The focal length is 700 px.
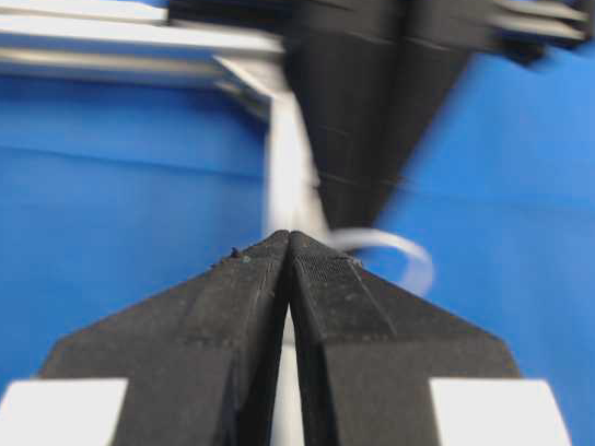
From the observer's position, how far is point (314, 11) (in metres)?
0.203

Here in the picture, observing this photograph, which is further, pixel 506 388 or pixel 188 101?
pixel 188 101

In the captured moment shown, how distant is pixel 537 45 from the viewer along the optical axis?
0.263 meters

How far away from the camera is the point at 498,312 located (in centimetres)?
29.9

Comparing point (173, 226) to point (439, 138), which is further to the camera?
point (439, 138)

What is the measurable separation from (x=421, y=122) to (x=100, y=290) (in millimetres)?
144

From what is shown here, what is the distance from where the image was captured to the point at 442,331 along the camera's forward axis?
8.1 centimetres

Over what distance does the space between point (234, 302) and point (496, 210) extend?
10.34 inches

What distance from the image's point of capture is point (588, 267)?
1.057 feet

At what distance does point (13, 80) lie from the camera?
344 mm

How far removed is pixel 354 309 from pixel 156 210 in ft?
0.741

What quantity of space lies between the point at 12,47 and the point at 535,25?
0.243 metres

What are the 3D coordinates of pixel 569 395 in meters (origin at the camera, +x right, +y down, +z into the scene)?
(0.108, 0.068, 0.278)

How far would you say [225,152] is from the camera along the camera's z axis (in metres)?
0.334

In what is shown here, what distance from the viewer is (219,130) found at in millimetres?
343

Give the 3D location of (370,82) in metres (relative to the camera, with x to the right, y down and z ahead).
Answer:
(0.022, -0.042, 0.210)

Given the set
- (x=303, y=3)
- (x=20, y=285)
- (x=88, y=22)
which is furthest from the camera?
(x=88, y=22)

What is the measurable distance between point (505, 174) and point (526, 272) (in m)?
0.061

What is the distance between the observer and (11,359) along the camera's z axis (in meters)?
0.252

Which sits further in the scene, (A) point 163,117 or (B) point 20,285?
(A) point 163,117

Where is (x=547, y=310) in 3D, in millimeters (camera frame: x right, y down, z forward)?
(108, 38, 303)

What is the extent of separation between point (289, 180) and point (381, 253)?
5.2 cm

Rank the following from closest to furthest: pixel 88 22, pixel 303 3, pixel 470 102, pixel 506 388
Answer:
pixel 506 388 → pixel 303 3 → pixel 88 22 → pixel 470 102
